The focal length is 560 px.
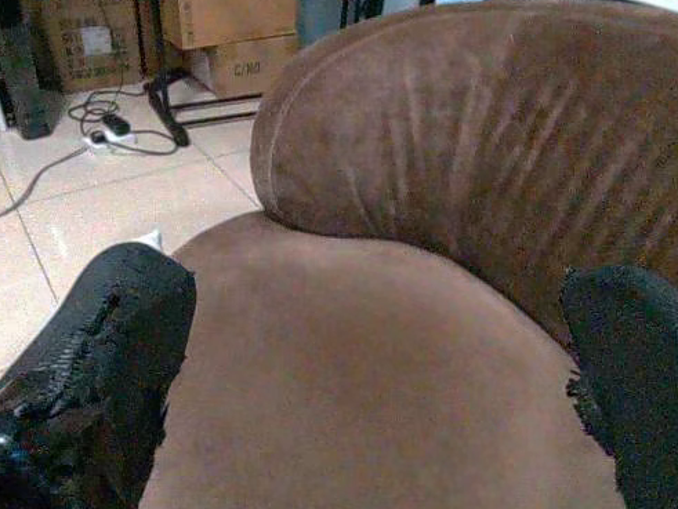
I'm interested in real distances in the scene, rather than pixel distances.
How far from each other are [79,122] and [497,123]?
1558 mm

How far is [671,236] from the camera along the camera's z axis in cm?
56.9

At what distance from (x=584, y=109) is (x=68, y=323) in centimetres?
68.5

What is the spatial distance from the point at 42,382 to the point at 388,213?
0.751m

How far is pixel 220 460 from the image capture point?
0.506m

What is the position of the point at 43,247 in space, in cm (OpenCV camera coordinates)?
(-69.3, -1.6, 130.7)

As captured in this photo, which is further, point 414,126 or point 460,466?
point 414,126

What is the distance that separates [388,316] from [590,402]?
22.58 inches

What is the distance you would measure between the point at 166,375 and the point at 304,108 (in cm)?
68.7

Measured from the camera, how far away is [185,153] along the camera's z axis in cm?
172.0

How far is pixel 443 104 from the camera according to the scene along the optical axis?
732 millimetres

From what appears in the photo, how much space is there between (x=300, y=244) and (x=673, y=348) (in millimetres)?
712

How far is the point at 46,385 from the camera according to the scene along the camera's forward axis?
63 mm

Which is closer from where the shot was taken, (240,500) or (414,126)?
(240,500)

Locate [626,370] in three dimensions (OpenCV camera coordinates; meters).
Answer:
(0.044, 0.018, 0.086)

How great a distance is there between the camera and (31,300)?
46.21 inches

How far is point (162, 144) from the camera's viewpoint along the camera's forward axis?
5.752 ft

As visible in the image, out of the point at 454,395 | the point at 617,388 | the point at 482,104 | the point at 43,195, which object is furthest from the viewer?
the point at 43,195

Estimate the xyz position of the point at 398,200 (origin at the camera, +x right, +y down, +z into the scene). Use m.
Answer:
(0.084, -0.076, 0.790)

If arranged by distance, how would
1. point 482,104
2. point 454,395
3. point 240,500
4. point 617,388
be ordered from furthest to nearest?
point 482,104 > point 454,395 > point 240,500 > point 617,388

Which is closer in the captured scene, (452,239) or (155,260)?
(155,260)

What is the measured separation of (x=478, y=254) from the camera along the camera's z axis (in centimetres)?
76.4

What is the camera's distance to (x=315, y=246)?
78.3 cm
